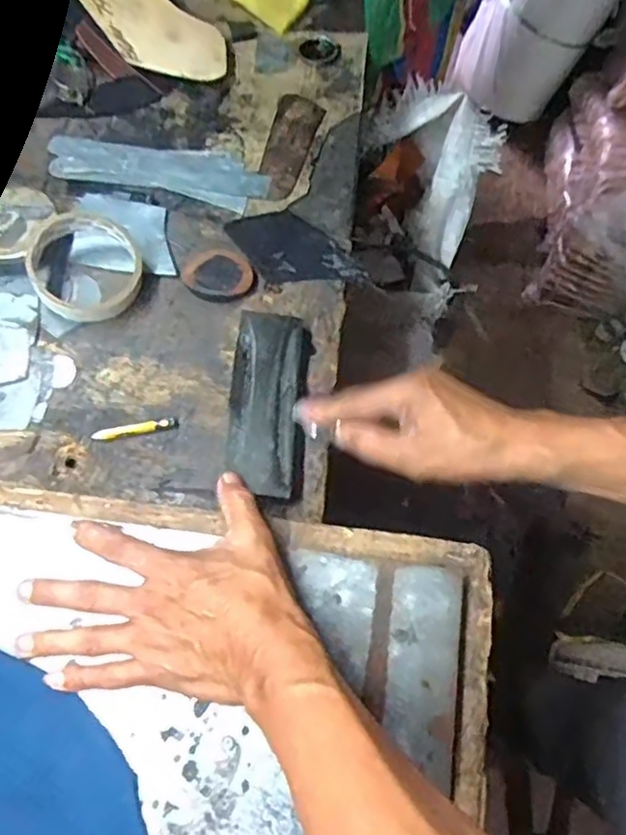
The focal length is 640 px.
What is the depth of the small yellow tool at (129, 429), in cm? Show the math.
Edge pixels: (90, 438), (178, 422)
Real span across the line of sight ≈ 6.5 cm
Span in pixels = √((178 - 90)² + (438 - 422)²) = 89 px
Depth = focal length · real span / span in pixels = 640 · 6.5 / 89 = 46.7 cm
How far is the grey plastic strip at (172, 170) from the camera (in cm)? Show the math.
Edge pixels: (47, 147), (269, 190)
Real span across the line of sight ≈ 21.4 cm
Span in pixels = √((269 - 47)² + (190 - 147)²) = 226 px
Depth = focal length · real span / span in pixels = 640 · 21.4 / 226 = 60.6 cm
